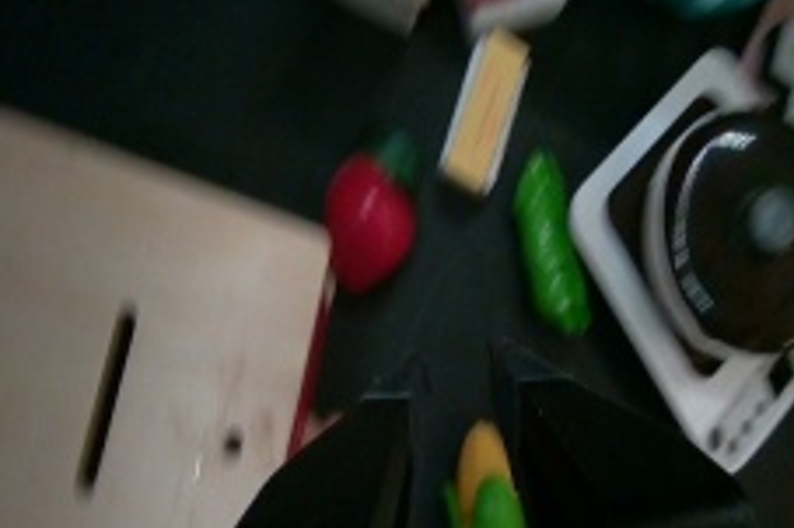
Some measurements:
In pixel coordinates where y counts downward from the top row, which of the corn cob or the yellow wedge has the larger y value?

The corn cob

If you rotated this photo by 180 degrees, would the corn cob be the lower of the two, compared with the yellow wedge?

No

